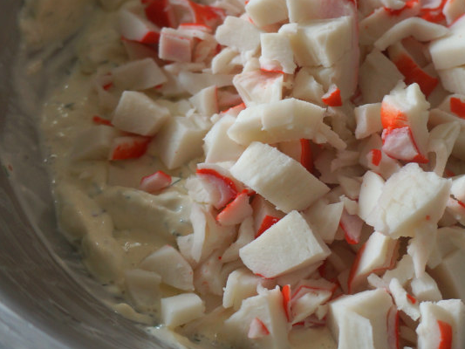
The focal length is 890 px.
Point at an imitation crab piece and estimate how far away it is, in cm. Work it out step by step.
Position in the image: (276, 178)
Edges: (238, 158), (317, 198)
Apparent span = sqrt((317 - 238)^2 + (198 - 158)^2) = 89 px
Actual span: about 2.3 cm
Distance = focal length * actual span / apparent span = 890 * 2.3 / 89 = 23.0 cm
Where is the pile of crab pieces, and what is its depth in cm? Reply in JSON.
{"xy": [331, 143], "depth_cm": 24.2}
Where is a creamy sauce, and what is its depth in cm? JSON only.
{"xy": [164, 214], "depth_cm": 23.9}
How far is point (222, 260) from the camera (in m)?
0.234
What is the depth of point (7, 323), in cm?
18.4
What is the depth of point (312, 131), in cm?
23.7
